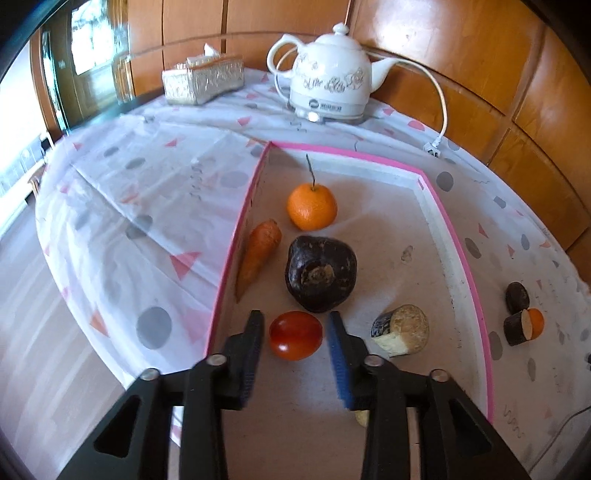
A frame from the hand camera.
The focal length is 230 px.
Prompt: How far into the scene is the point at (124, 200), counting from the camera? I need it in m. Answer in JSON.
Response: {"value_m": 0.195}

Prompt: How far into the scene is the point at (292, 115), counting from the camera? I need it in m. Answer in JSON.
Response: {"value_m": 0.339}

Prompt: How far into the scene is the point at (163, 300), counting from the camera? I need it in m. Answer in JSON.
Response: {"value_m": 0.143}

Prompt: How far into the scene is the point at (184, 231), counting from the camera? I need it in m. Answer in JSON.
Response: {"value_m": 0.179}

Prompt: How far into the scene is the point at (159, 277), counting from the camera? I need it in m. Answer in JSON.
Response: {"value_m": 0.152}

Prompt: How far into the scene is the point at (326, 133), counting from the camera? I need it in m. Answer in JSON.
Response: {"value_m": 0.295}

